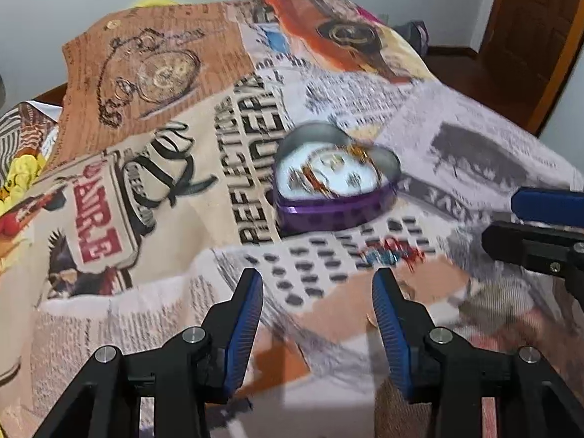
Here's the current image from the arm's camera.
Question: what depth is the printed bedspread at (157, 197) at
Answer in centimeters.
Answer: Around 26 centimeters.

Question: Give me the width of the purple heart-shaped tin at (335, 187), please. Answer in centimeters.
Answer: I'd estimate 10 centimeters.

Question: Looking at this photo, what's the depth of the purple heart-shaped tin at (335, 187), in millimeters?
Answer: The depth is 222 millimeters.

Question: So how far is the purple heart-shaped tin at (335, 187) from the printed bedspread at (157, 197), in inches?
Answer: Roughly 7 inches.

